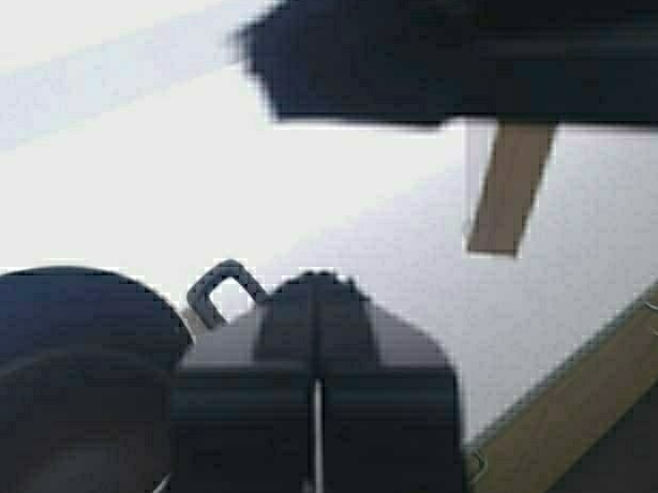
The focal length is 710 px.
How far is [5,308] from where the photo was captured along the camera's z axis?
49.1 cm

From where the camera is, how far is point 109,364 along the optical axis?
0.530 m

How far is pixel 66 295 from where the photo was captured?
0.506m

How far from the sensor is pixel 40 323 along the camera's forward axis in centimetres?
50.6

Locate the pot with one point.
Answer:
(69, 368)

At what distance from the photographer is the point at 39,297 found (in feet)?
1.639

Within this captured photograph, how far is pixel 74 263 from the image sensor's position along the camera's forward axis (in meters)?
0.618

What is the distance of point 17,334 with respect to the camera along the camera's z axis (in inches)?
19.78

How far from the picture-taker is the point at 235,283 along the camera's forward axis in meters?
0.612
